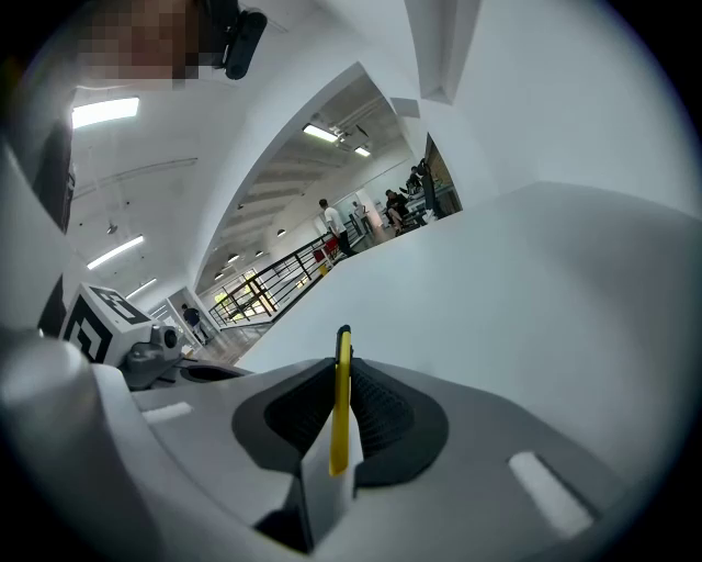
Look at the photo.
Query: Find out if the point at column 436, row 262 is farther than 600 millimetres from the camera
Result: No.
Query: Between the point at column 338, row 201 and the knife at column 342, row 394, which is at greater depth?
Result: point at column 338, row 201
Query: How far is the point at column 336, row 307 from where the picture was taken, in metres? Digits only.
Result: 0.551
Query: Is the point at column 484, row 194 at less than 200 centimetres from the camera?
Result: Yes.
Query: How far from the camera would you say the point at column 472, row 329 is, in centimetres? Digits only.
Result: 22.2
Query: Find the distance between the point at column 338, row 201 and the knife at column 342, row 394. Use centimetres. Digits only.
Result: 558.4
